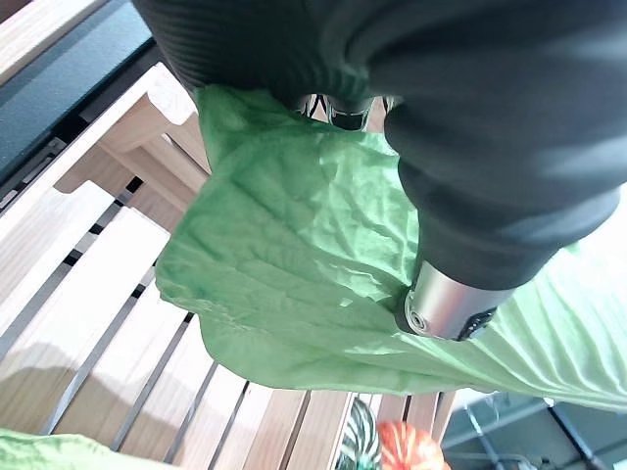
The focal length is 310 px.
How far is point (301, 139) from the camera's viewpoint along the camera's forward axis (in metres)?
0.103

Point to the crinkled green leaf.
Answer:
(293, 255)

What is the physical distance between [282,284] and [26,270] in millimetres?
321

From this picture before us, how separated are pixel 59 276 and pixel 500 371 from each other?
1.270 feet

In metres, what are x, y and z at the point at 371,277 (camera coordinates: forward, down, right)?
(0.107, 0.008, 0.018)

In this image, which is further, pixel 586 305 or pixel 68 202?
pixel 68 202

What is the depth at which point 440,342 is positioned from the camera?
0.107 m

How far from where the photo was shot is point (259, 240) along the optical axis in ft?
0.346

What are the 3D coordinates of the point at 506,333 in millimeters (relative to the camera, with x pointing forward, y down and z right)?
(113, 29, 68)

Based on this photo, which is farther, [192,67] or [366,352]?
[366,352]

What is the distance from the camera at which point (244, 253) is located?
107 millimetres

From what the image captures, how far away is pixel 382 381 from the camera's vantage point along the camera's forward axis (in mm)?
122

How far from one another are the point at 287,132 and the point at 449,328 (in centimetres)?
7.9

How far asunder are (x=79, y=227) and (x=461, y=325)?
0.382 m

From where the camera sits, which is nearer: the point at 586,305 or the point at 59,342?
the point at 586,305

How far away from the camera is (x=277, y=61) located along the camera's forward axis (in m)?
0.073

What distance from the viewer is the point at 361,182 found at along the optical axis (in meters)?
0.111

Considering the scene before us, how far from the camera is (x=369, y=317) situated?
11.1 cm
